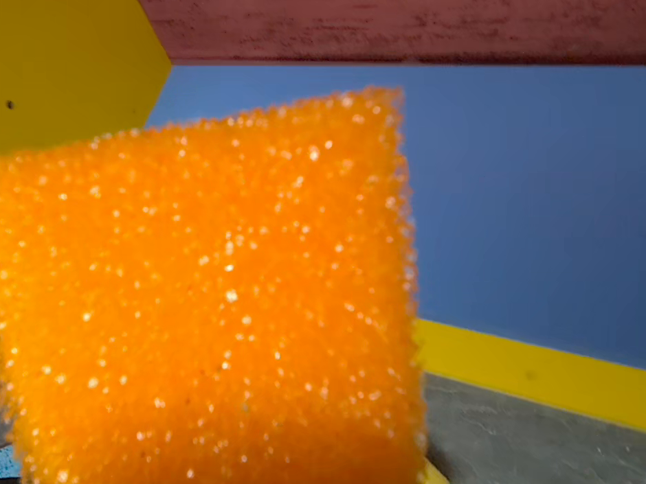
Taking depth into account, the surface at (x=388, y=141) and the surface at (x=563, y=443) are forty-one centimetres apart.
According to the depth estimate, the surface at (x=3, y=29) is twenty-eight centimetres from the camera.
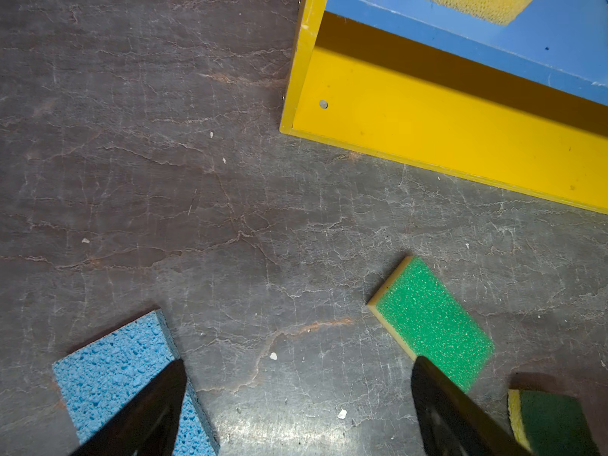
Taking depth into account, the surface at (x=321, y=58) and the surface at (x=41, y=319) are thirty-five centimetres apart.
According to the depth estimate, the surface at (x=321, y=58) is twenty-nine centimetres from the camera.
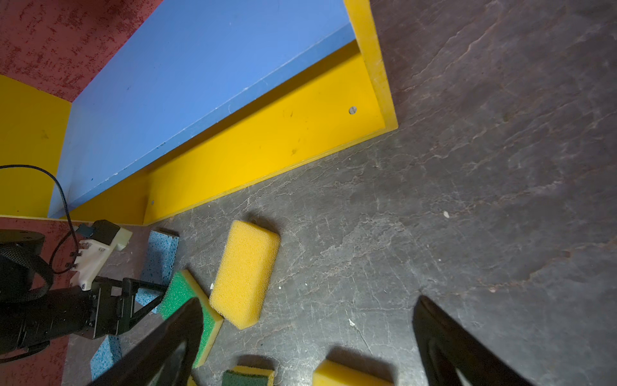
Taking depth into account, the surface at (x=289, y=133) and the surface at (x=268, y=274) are eighteen centimetres apart.
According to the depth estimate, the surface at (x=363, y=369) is twenty-one centimetres from the camera.
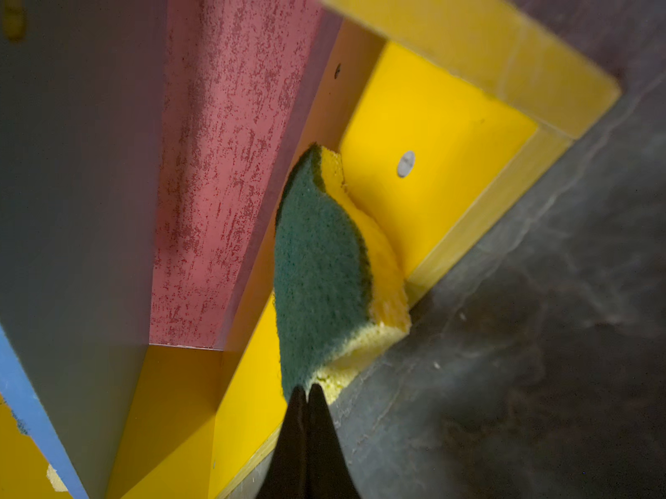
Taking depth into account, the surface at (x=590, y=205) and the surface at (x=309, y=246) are eight centimetres apart.
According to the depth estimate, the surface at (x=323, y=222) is eleven centimetres from the camera.
